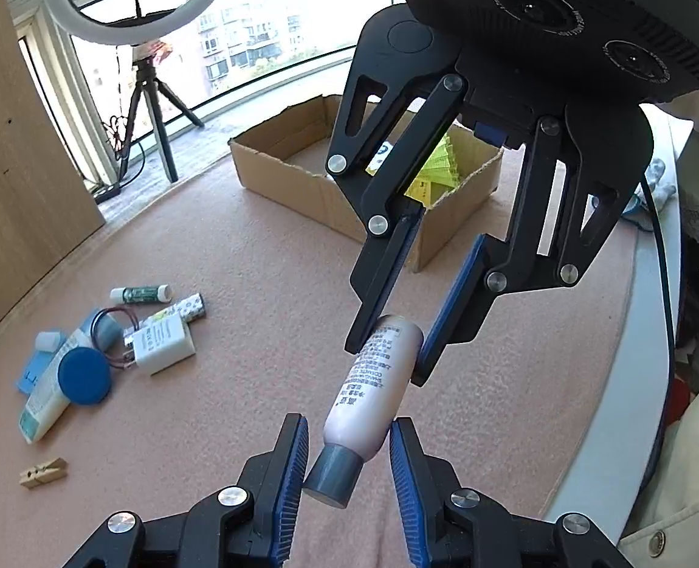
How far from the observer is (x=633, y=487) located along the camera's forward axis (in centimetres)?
17.9

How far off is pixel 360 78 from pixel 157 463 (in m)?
0.264

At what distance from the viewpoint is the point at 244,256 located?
351 mm

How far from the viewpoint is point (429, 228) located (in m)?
0.294

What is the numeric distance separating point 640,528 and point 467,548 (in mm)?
239

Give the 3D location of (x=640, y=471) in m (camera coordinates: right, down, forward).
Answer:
(0.215, 0.129, 0.185)

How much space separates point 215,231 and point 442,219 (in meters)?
0.234

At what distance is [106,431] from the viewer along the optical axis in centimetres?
23.5

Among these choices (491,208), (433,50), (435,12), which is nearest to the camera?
(435,12)

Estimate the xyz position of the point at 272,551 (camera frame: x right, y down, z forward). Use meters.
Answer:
(-0.016, 0.053, 0.060)

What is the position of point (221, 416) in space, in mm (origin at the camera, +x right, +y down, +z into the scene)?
(-92, 93, 243)

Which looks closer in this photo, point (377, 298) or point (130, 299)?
point (377, 298)

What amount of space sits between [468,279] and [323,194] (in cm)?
23.1

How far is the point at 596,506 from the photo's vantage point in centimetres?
17.6

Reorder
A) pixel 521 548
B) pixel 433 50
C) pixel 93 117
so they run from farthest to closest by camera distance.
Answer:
1. pixel 93 117
2. pixel 433 50
3. pixel 521 548

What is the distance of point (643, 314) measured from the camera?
275 mm

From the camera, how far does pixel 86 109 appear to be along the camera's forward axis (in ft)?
1.365

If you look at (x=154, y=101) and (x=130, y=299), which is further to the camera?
(x=154, y=101)

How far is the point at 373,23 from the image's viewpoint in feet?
0.350

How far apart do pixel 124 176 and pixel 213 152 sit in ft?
0.535

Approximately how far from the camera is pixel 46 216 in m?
0.363

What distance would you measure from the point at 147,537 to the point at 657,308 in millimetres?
416

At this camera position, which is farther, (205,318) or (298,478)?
(205,318)
